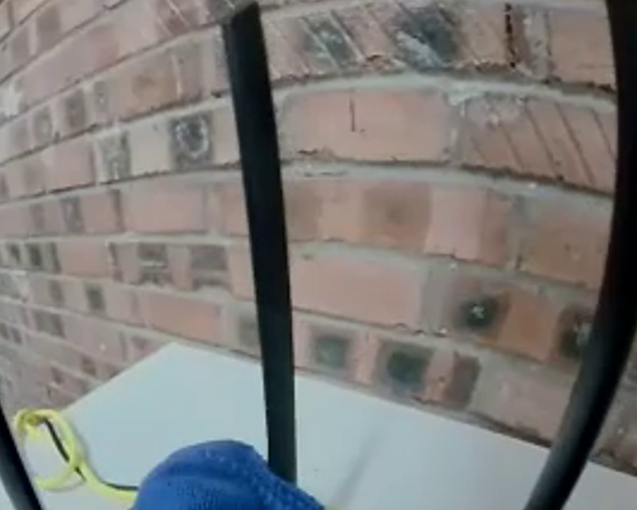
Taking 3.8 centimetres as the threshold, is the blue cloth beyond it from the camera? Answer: yes
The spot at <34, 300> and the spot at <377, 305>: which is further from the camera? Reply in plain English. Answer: the spot at <34, 300>
